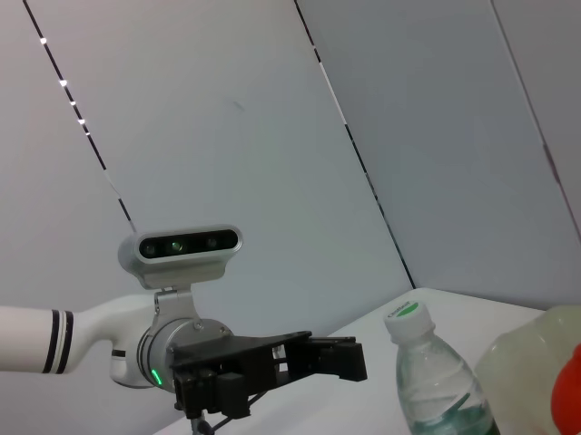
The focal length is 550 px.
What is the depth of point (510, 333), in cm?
56.0
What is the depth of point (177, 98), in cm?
84.6
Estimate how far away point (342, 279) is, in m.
0.95
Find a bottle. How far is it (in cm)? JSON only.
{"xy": [436, 380], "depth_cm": 38.0}
